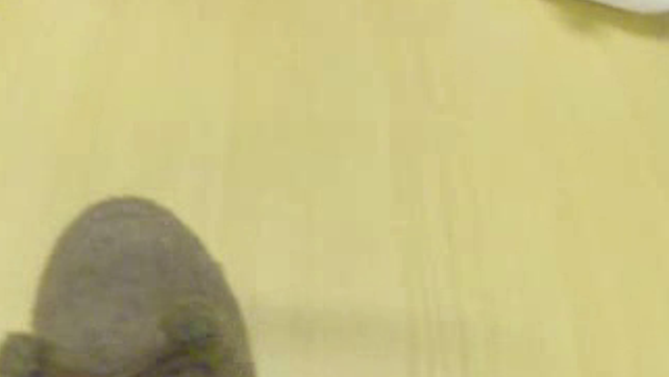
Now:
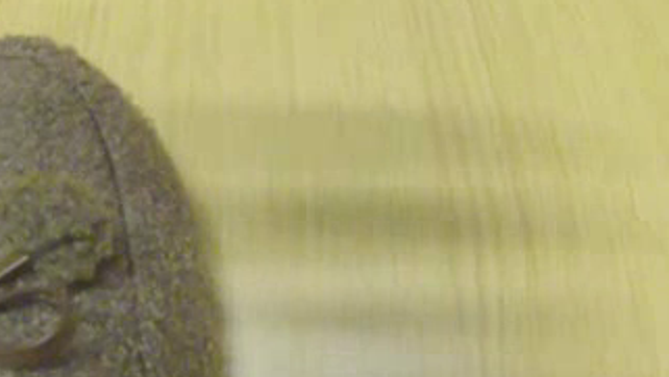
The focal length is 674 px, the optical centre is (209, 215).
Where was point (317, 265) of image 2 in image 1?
[322, 370]
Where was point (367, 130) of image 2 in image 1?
[361, 279]
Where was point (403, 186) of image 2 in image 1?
[382, 320]
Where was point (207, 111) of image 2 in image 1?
[251, 257]
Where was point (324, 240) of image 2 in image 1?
[327, 354]
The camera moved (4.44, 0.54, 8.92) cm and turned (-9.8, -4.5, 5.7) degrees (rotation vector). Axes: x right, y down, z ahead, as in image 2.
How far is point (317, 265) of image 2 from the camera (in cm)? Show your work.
In image 1: (322, 370)
Lens distortion: too large to triangulate
Depth by eye ≈ 19.4 cm
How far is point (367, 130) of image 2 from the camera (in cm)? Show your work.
In image 1: (361, 279)
Lens distortion: too large to triangulate
Depth by eye ≈ 21.5 cm
